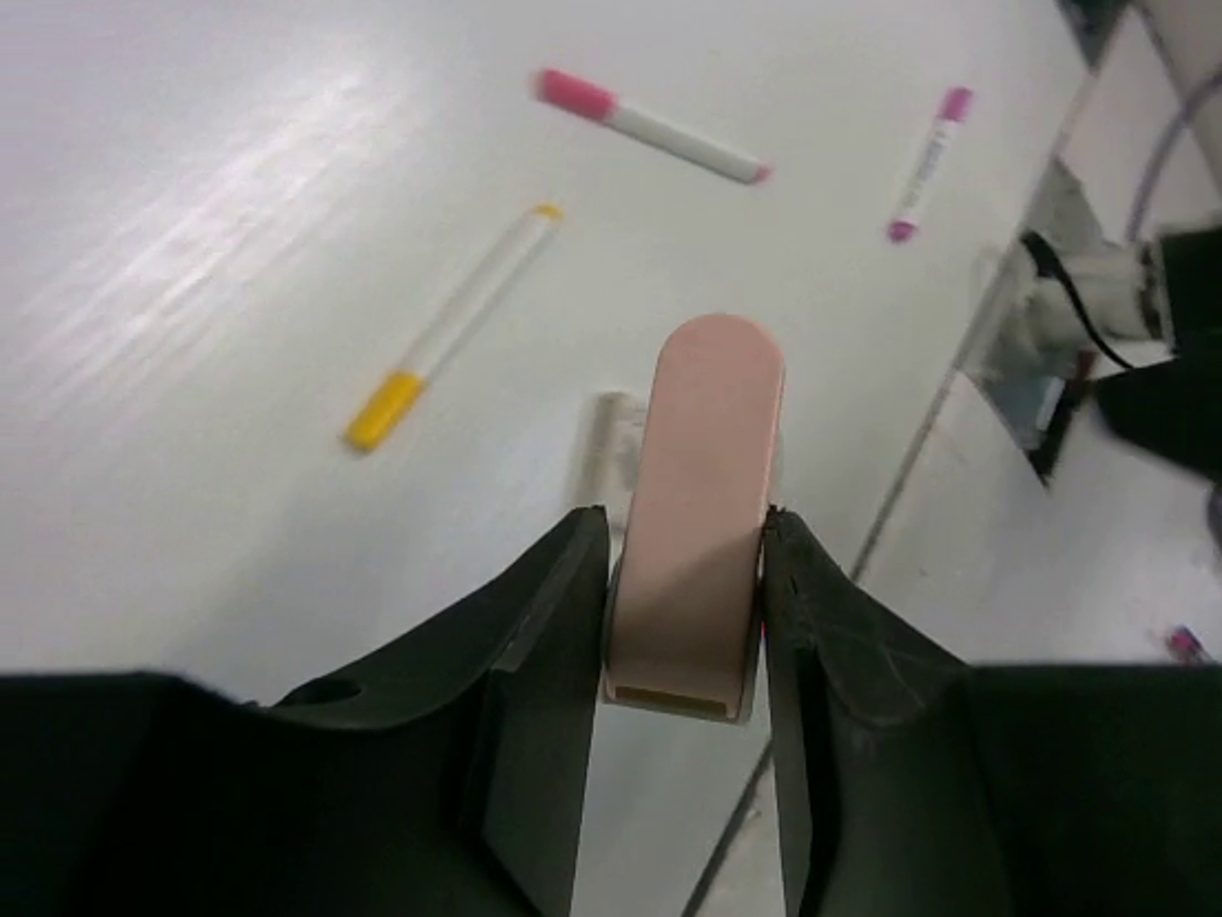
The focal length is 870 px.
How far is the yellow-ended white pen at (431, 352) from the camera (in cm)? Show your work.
True span ≈ 12.6 cm
Endpoints: (353, 447), (553, 204)
Span in pixels = √((553 - 353)² + (447 - 204)²) = 315 px
Distance from the camera = focal length × true span / span in pixels = 870 × 12.6 / 315 = 34.8 cm
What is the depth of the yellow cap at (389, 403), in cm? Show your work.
True span ≈ 3.3 cm
Endpoints: (354, 447), (412, 375)
Span in pixels = √((412 - 354)² + (447 - 375)²) = 92 px
Distance from the camera = focal length × true span / span in pixels = 870 × 3.3 / 92 = 31.2 cm
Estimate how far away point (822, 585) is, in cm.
10.5
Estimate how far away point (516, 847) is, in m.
0.077
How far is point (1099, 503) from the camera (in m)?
0.641
